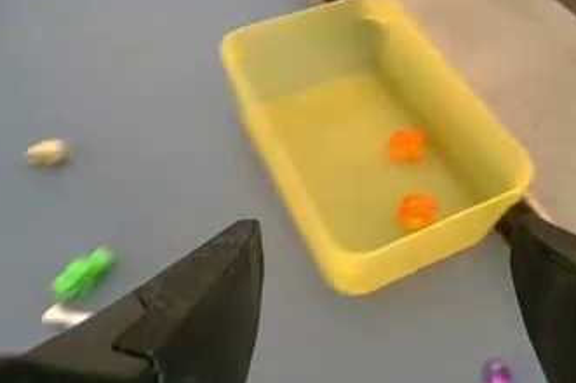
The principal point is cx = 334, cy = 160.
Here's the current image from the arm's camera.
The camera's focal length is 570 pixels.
<question>How would the fingertips need to move, in m along the camera axes x right, y down, z forward, to reach the small purple trinket? Give x, y, z.</question>
<answer>0.080, 0.101, 0.196</answer>
